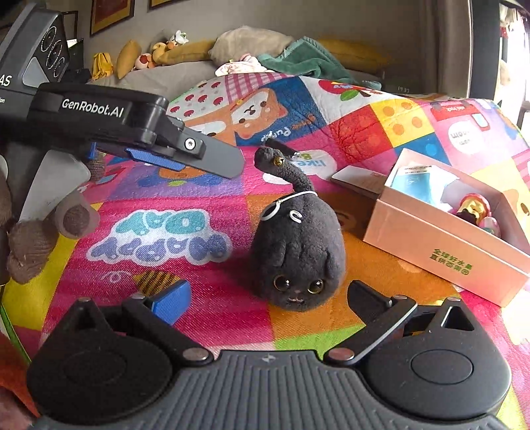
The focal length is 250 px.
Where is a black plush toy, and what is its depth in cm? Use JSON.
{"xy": [297, 251], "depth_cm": 14.9}
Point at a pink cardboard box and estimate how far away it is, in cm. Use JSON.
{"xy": [407, 227], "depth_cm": 21.2}
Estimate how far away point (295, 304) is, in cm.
15.8
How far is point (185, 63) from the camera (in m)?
1.107
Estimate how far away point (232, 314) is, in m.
0.174
